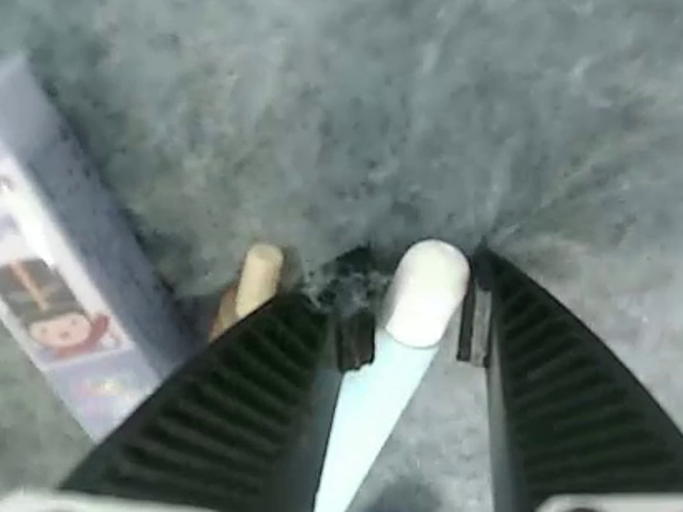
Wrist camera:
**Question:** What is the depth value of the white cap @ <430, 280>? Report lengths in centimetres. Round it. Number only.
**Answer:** 12

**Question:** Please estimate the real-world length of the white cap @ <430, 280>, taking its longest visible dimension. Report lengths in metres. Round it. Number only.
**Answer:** 0.02

